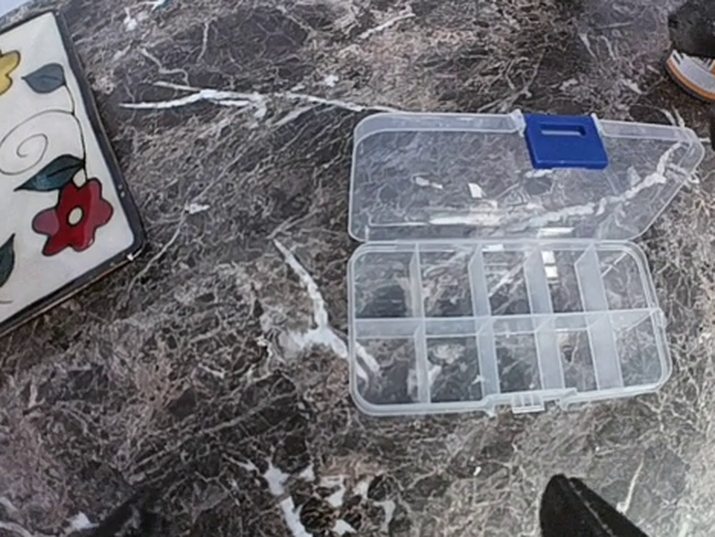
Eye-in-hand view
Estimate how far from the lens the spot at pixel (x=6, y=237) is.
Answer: 20.3 cm
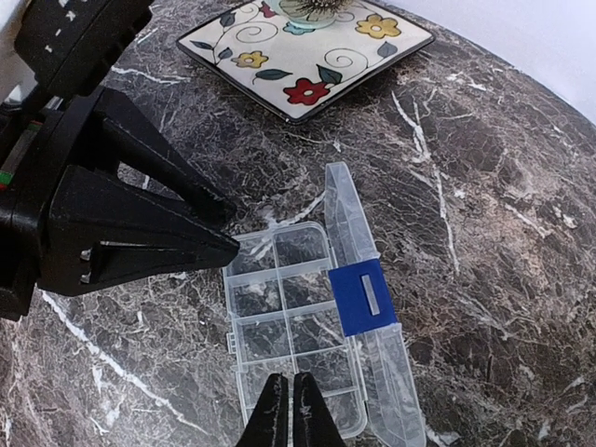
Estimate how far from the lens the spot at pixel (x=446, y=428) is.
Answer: 14.7 cm
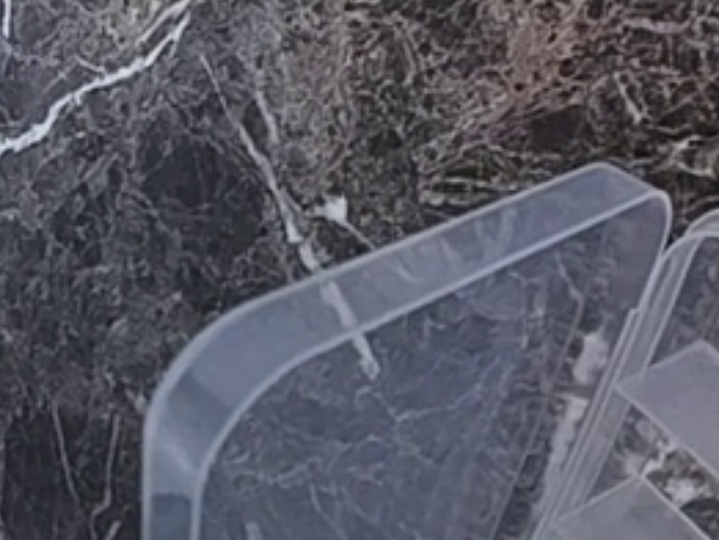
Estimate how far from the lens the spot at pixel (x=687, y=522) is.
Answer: 15.6 cm
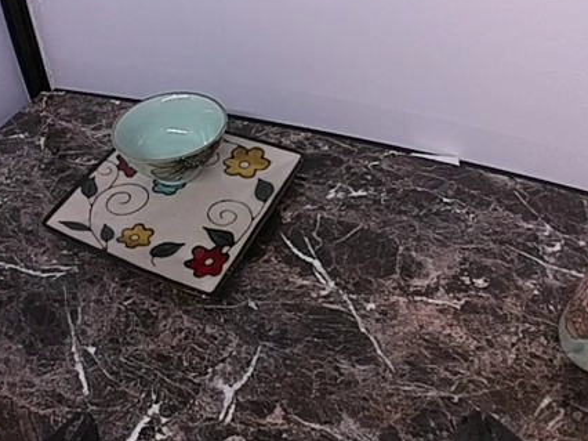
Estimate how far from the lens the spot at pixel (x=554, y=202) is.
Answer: 49.0 cm
